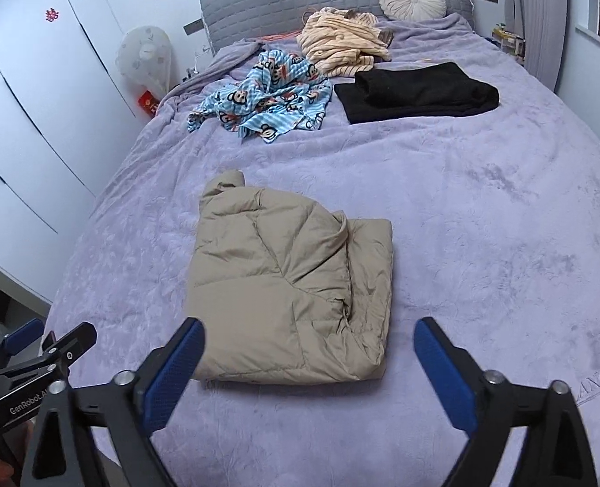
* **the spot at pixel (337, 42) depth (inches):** 31
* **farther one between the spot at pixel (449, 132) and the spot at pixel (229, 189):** spot at pixel (449, 132)
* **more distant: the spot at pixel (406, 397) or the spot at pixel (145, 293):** spot at pixel (145, 293)
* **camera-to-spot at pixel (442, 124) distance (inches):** 22
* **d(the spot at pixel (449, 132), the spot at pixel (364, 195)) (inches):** 11
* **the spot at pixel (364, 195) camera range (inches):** 20
